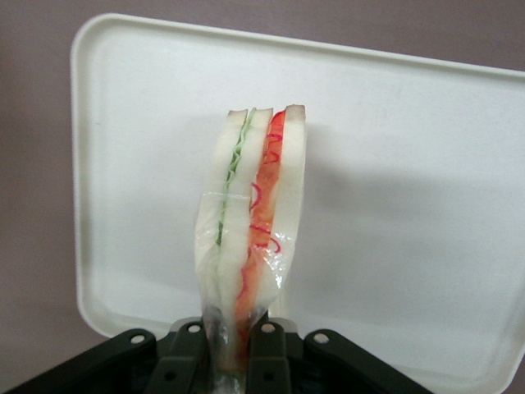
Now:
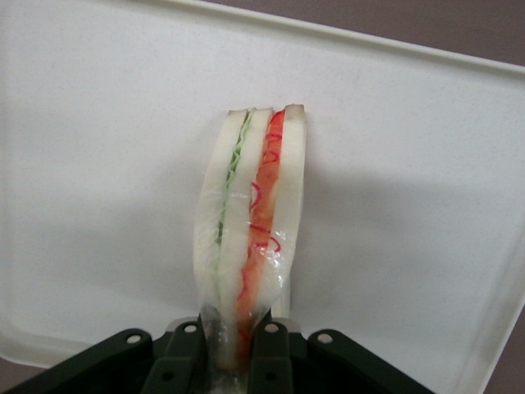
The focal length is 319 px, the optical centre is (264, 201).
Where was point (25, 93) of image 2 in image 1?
[120, 115]
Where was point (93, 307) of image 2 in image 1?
[171, 291]
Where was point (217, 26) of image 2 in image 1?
[279, 53]
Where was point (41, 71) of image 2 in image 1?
[133, 97]
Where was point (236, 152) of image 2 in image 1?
moved
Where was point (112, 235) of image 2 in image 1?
[188, 230]
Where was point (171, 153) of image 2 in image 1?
hidden
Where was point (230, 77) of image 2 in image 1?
[289, 94]
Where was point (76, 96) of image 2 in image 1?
[161, 115]
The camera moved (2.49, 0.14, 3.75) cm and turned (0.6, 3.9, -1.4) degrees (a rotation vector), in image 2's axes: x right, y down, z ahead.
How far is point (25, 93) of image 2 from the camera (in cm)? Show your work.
Same point in image 1: (120, 115)
Lens distortion: small
With the camera's turn undone = (120, 115) rotated by (-0.6, -3.9, 1.4) degrees = (96, 112)
Parallax in x = 96 - 25 = 71 px
Pixels from centre = 96 - 264 = -168 px
Depth = (focal length * move right - pixels from centre * move ahead) / parallax = (319 * 2.49 - (-168) * 3.75) / 71 = (794.31 - (-630)) / 71 = 1424.31 / 71 = 20.1 cm
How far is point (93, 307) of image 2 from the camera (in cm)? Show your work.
Same point in image 1: (171, 291)
Lens distortion: small
With the camera's turn undone = (171, 291) rotated by (-0.6, -3.9, 1.4) degrees = (144, 294)
Parallax in x = 144 - 93 = 51 px
Pixels from centre = 144 - 264 = -120 px
Depth = (focal length * move right - pixels from centre * move ahead) / parallax = (319 * 2.49 - (-120) * 3.75) / 51 = (794.31 - (-450)) / 51 = 1244.31 / 51 = 24.4 cm
